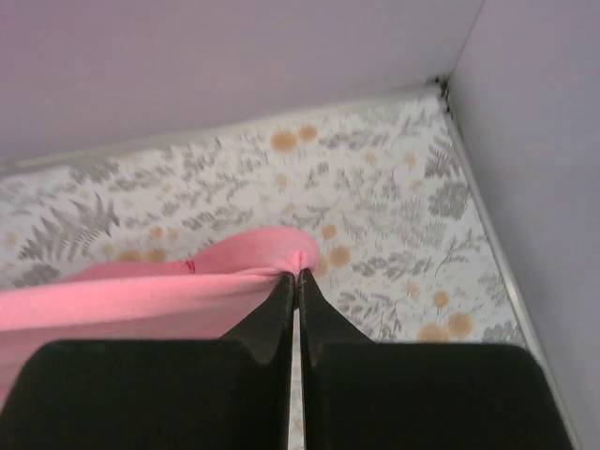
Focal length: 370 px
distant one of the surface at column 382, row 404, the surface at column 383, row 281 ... the surface at column 383, row 281
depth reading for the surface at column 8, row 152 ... 59.1 cm
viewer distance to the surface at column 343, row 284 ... 49.5 cm
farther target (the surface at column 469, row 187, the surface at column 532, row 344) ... the surface at column 469, row 187
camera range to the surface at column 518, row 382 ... 3.1 cm
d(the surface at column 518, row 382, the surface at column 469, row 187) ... 55.4 cm
